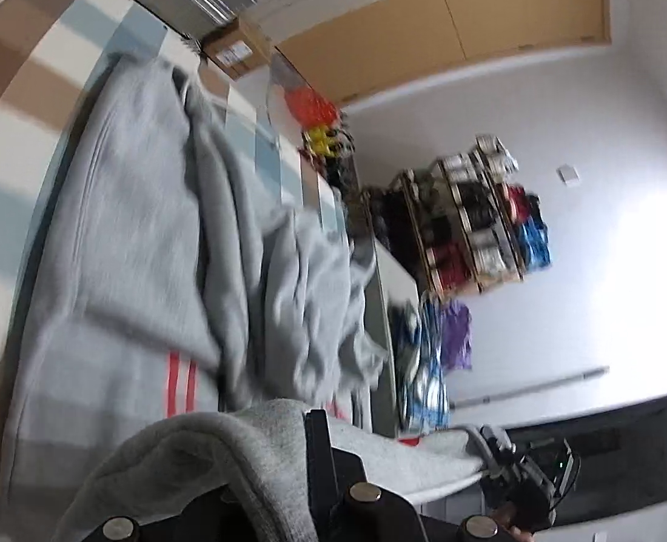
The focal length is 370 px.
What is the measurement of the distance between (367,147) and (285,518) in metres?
2.036

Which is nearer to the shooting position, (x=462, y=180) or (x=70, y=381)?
(x=70, y=381)

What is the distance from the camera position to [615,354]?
1.210m

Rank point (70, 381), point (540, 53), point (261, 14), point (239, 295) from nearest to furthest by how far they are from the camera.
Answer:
point (70, 381)
point (239, 295)
point (261, 14)
point (540, 53)

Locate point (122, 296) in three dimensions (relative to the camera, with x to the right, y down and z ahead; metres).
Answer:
(-0.123, 0.012, 0.193)

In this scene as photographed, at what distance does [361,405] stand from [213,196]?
335 millimetres

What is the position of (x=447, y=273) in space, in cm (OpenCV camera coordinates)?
(44.1, 0.0, 140.6)

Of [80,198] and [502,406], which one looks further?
[502,406]

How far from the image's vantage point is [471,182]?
4.576 ft

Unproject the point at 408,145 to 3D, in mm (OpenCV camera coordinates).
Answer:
(397, -662, 1859)

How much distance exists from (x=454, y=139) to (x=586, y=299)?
0.995 meters

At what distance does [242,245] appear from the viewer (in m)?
0.299

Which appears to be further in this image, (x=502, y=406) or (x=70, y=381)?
(x=502, y=406)

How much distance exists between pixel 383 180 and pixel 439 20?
959 millimetres

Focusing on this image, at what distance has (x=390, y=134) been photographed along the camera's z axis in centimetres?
192.4

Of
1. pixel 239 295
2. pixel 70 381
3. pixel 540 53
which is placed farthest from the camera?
pixel 540 53

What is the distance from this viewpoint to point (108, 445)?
155 millimetres

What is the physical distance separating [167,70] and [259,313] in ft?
0.798

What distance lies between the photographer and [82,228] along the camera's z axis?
0.173 m

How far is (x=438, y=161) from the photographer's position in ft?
4.895

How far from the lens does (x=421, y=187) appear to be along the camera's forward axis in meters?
1.562

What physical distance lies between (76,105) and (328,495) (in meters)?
0.266

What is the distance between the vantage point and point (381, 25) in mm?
1604
